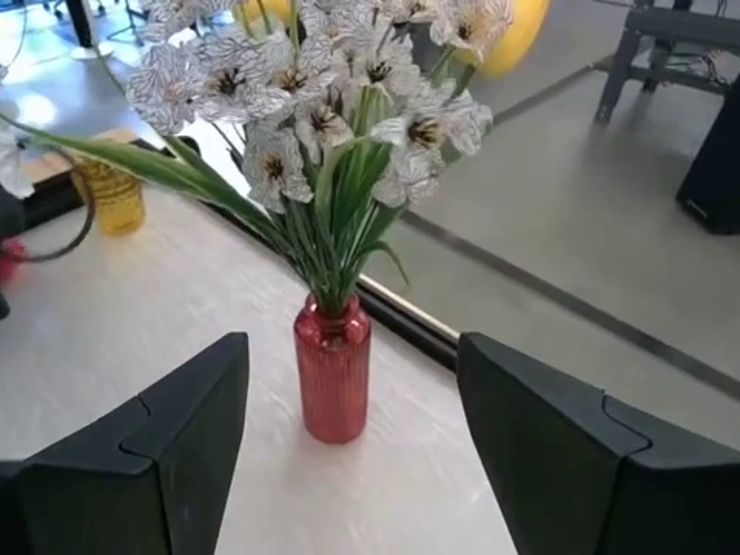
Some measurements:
Q: How far forward must the end effector still travel before its fingertips come level with the red vase?
a) 3.0 inches
b) 7.8 inches
c) 4.9 inches
A: b
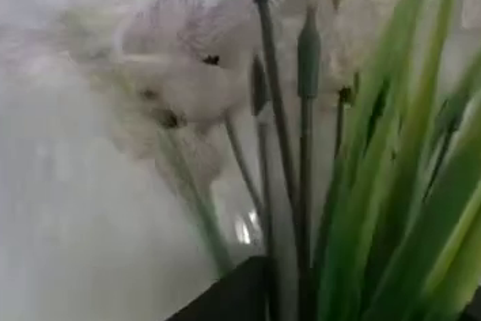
Q: How far forward must the end effector still travel before its fingertips come level with the blossoms at (178, 79)?
a) 0.8 inches
b) 1.7 inches
A: a
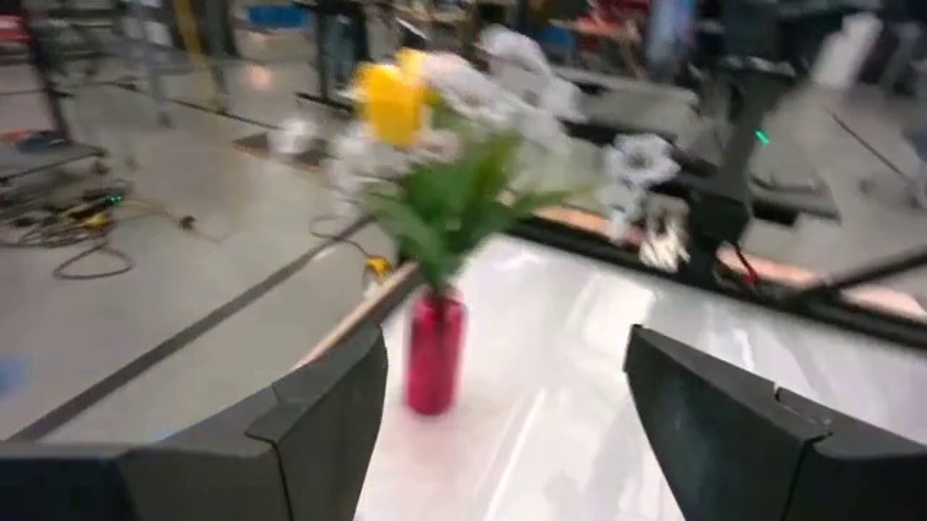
Q: How far forward must the end effector still travel before its fingertips come level with the red vase?
a) 25.4 inches
b) 38.6 inches
c) 16.7 inches
d) 11.0 inches
A: d
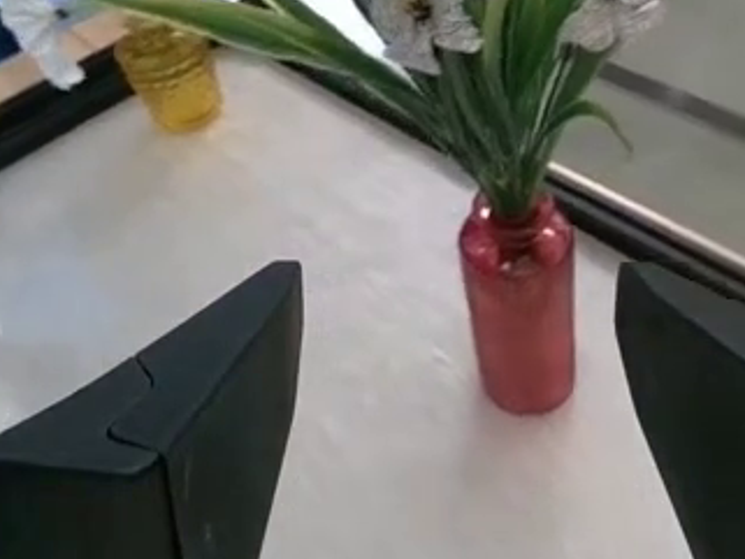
Q: How far forward must the end effector still travel before its fingertips come level with the red vase?
a) 8.0 inches
b) 84.8 inches
c) 38.6 inches
d) 17.5 inches
A: a
